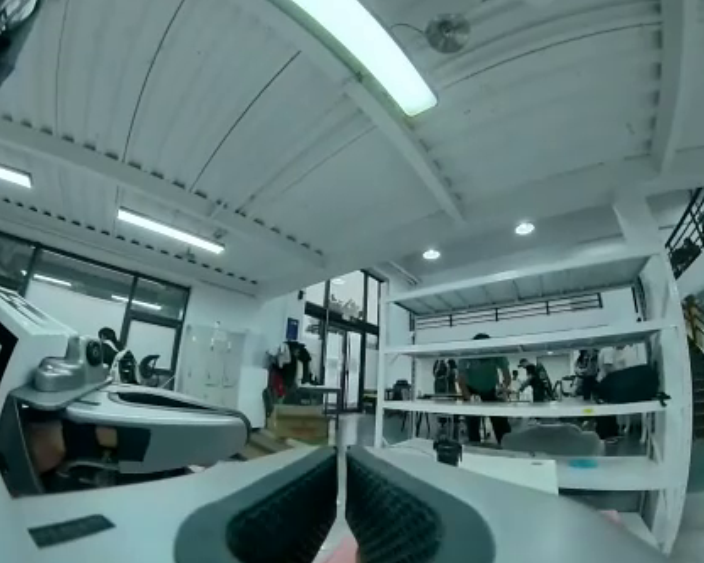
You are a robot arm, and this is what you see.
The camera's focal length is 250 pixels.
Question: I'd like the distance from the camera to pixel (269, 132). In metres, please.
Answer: around 1.87 metres

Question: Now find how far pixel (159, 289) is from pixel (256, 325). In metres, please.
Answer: around 1.89 metres

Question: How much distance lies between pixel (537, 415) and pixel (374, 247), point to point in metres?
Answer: around 2.54 metres

